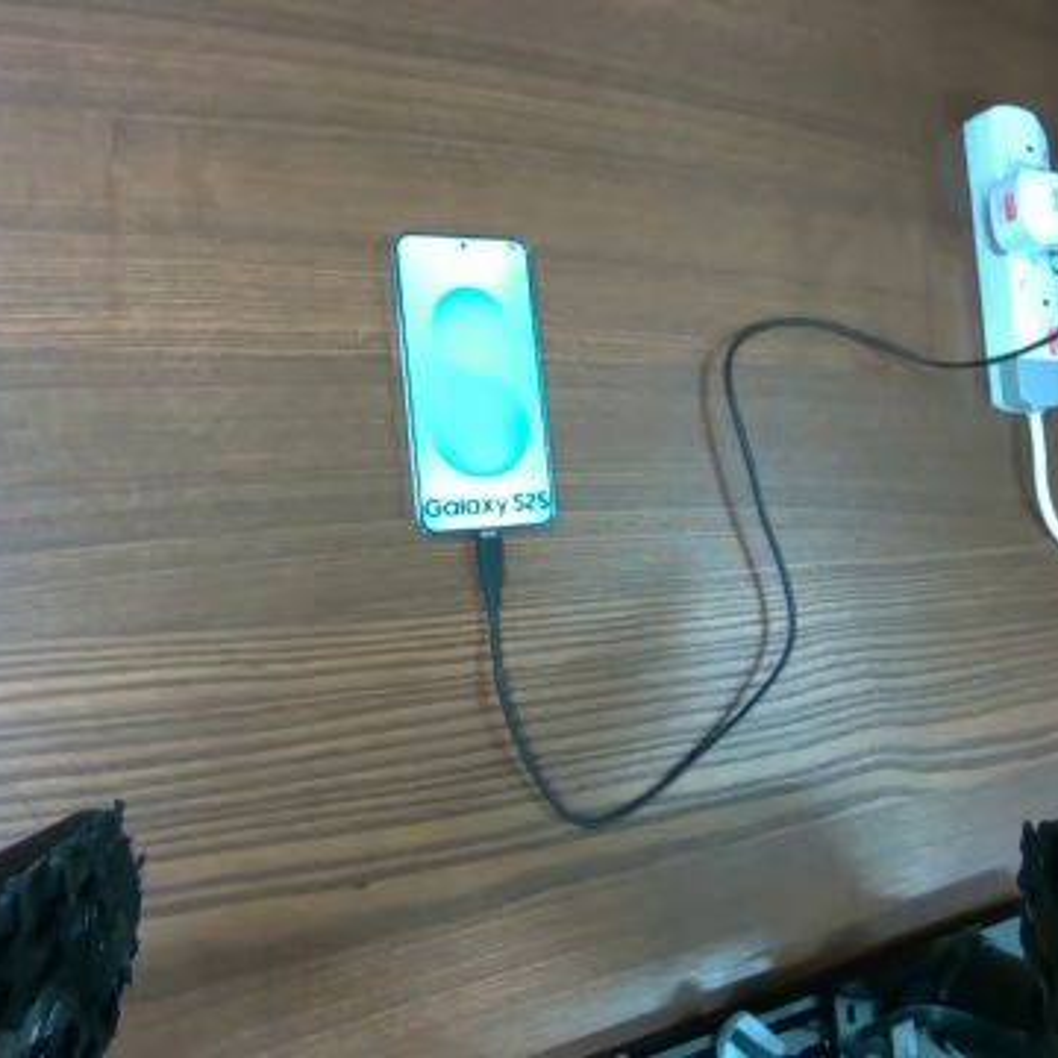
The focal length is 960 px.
What is the camera-frame offset (left/right, up/down, forward/back) of the rectangular phone located at (x=462, y=277) relative to the socket located at (x=1003, y=142)? Give it in inches. Count right and down and forward as positive.
[-13.3, 5.4, -6.6]
Quick one: the rectangular phone wider than 2 inches? (yes/no)
yes
